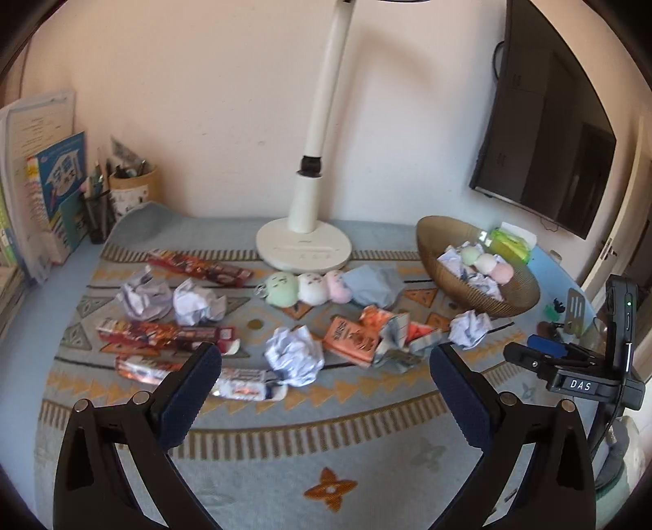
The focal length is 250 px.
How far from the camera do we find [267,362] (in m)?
0.24

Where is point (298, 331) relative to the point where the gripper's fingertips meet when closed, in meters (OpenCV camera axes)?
(-0.023, 0.022, 0.105)

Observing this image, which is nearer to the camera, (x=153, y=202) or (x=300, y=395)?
(x=300, y=395)

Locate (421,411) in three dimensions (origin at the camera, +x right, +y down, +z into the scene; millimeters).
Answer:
(102, 145, 219)

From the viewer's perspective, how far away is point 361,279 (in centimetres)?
28.2

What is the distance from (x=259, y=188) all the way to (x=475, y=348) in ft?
1.48

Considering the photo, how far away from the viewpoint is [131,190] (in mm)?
294

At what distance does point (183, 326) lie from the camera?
0.23m

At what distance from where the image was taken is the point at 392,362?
267mm

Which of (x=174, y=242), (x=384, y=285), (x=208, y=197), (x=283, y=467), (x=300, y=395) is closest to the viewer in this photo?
(x=283, y=467)

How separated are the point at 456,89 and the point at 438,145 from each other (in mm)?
142

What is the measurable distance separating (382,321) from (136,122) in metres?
0.51

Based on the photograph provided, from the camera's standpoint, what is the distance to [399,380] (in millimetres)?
249

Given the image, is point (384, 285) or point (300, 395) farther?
point (384, 285)

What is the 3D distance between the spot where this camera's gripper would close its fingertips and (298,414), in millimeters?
122

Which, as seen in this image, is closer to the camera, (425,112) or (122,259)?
(122,259)

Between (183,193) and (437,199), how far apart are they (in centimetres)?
55.1

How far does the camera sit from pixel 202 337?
0.755ft

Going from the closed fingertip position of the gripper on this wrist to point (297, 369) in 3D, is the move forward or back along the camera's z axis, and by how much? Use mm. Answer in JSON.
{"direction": "forward", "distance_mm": 78}

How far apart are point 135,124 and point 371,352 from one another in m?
0.52

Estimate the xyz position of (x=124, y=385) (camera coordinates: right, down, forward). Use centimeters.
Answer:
(-20.1, 11.4, 17.5)

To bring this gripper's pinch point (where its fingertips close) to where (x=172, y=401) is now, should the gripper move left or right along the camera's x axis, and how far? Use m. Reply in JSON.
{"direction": "left", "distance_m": 0.048}

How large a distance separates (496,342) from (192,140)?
60.5 centimetres

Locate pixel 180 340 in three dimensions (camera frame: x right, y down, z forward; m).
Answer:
(-0.147, 0.070, 0.222)

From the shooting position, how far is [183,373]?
0.247 ft

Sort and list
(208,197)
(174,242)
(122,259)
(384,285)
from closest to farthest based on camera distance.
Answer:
1. (384,285)
2. (122,259)
3. (174,242)
4. (208,197)

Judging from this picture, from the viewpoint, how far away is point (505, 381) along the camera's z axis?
0.26 metres
